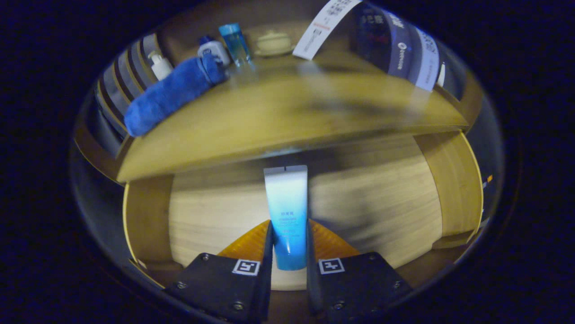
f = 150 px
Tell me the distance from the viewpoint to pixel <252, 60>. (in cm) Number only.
21.3
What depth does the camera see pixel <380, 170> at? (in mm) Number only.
192
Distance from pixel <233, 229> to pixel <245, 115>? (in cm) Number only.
17.2
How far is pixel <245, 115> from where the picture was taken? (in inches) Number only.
4.3
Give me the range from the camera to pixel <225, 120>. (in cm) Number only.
11.1
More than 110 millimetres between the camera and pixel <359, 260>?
nope
